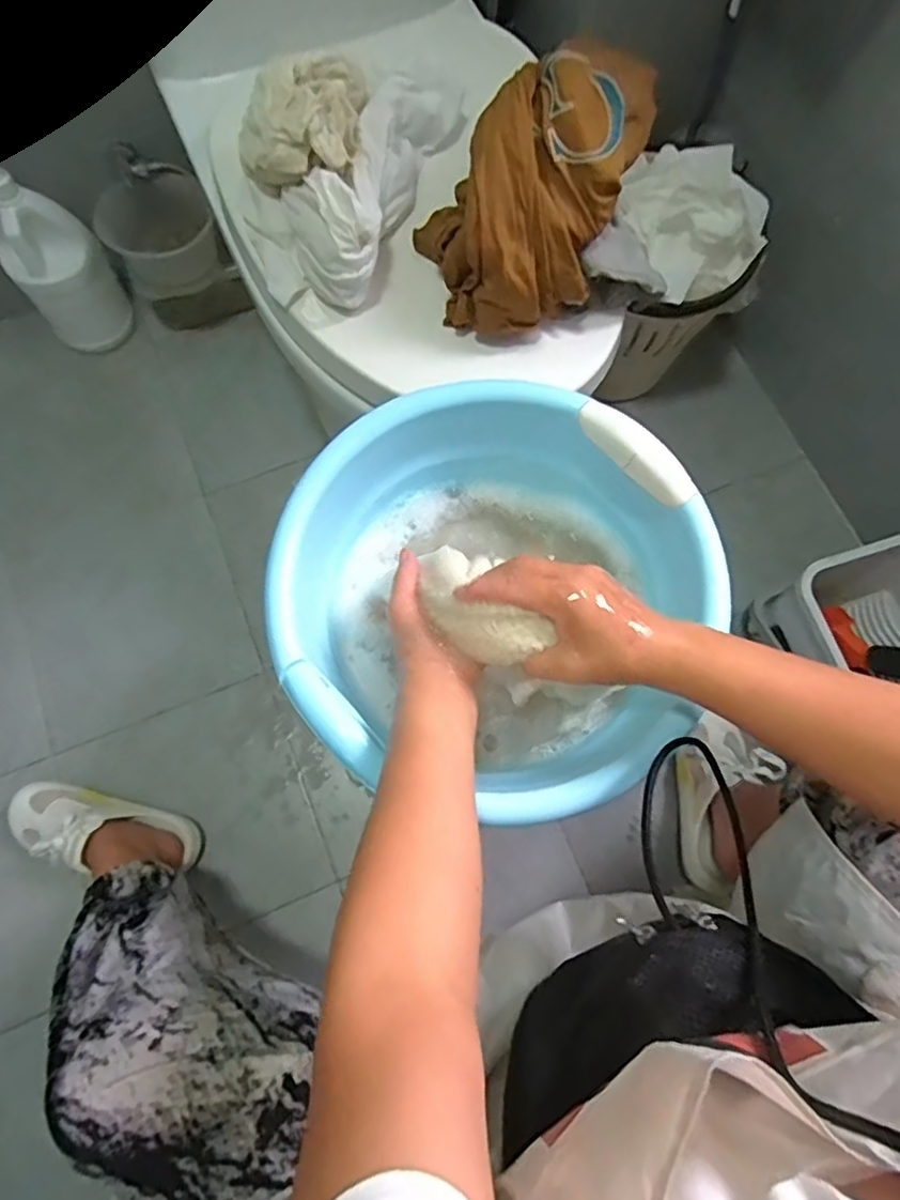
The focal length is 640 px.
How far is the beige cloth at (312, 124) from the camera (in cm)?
53.6
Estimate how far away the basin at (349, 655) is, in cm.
53.7
